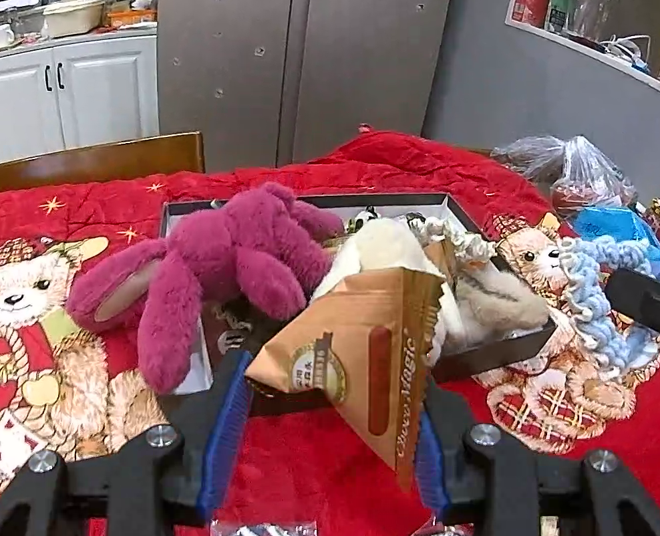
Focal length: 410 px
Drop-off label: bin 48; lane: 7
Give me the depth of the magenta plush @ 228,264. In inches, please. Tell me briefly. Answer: Somewhere near 9.5 inches.
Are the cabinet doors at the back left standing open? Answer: No, they're closed.
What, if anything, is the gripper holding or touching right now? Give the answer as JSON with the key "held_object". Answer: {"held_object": "gold-brown snack packet"}
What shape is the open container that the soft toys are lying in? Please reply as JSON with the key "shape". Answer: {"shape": "rectangular"}
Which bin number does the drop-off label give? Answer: The drop-off label gives bin 48.
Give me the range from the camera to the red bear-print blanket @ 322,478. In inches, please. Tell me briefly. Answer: 9.2 inches from the camera.
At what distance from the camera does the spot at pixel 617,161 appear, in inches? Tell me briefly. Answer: Looks like 27.6 inches.
